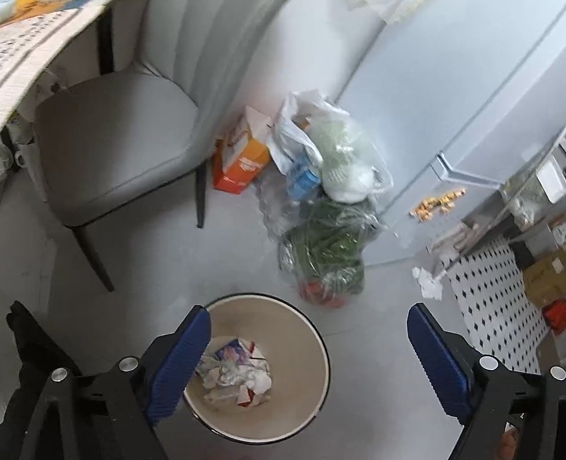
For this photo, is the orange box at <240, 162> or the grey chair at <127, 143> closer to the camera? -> The grey chair
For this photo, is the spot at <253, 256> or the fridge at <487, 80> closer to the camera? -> The fridge at <487, 80>
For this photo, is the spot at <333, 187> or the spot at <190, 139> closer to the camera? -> The spot at <190, 139>
